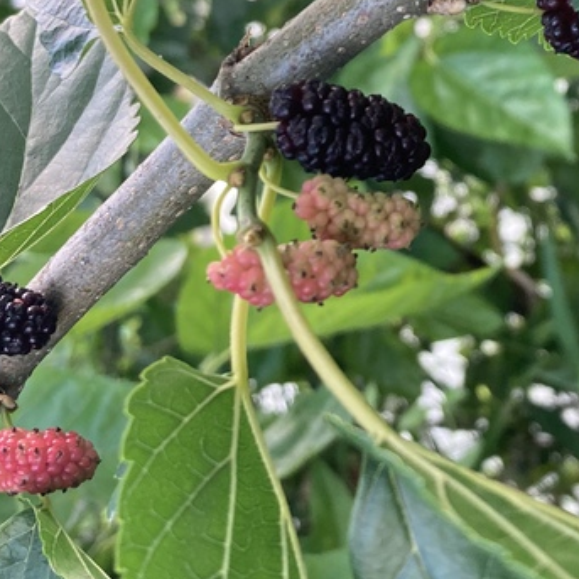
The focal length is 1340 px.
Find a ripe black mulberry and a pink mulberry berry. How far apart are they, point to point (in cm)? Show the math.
Ripe black mulberry: pixel (346, 132), depth ≈ 18.9 cm
Pink mulberry berry: pixel (299, 265), depth ≈ 19.5 cm
Offset across the image ≈ 2.1 cm
Depth offset = 19.5 − 18.9 = 0.6 cm
Total distance = √(offset across the image² + depth offset²) = √(2.1² + 0.6²) = 2.2 cm
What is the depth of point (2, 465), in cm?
22.3
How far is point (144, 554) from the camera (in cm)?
17.5
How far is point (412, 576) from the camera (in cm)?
20.8
